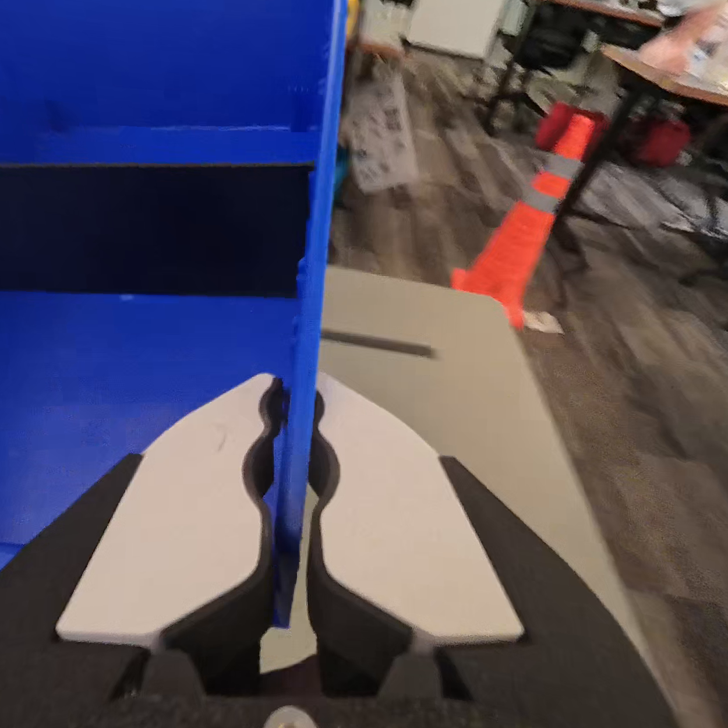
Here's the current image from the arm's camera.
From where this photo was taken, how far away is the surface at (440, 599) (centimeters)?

Approximately 6.7 cm.

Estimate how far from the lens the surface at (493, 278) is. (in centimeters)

Approximately 201.1 cm.

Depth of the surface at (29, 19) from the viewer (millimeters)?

Approximately 246 mm.

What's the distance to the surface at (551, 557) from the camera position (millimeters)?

Approximately 76 mm.

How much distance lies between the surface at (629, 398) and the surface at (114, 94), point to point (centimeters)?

Approximately 198.4 cm.

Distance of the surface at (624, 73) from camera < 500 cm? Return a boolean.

True

